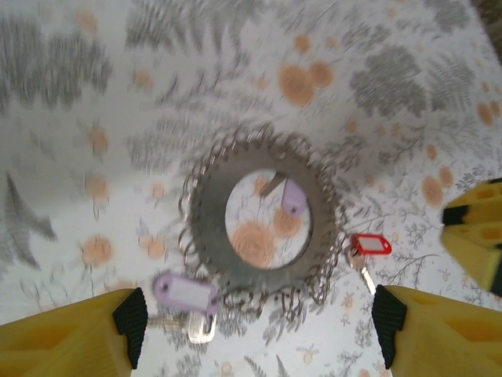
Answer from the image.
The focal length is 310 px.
Operator: Measure the width of the lilac-tagged key at pixel x=182, y=294 from the image. I need it in centimeters. No need to be exact.
Robot: 2 cm
Operator: how long is the lilac-tagged key at pixel x=182, y=294
I need it in centimeters. No need to be exact.
Robot: 5 cm
Operator: Seen from the camera, which is farther off, the red tag at pixel x=369, y=243 or the lilac-tagged key at pixel x=182, y=294?
Robot: the red tag
